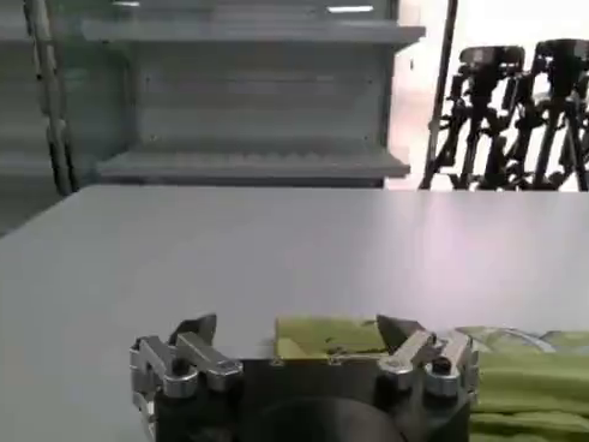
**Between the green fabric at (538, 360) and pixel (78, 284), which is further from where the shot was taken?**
pixel (78, 284)

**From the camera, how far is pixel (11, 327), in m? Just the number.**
0.31

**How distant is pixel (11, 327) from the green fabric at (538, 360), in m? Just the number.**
0.40

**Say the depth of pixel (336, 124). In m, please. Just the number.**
1.45

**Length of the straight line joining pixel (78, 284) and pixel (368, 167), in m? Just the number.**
0.89

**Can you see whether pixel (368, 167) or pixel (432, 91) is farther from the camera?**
pixel (432, 91)

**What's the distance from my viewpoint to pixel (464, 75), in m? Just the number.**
1.28

